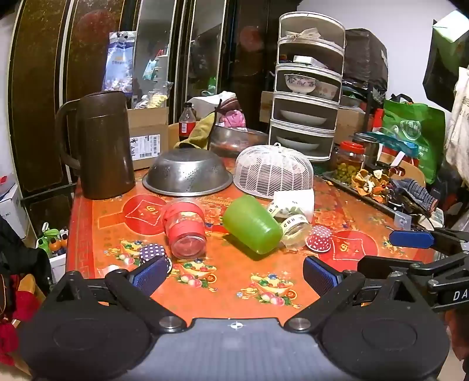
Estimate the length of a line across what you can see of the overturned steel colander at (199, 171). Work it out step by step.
Real size ≈ 22.3 cm
Opposite edges: (147, 171), (229, 171)
Size in pixels = 229 - 147 = 82 px
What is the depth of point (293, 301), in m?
0.265
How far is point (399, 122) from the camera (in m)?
0.774
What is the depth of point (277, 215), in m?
0.355
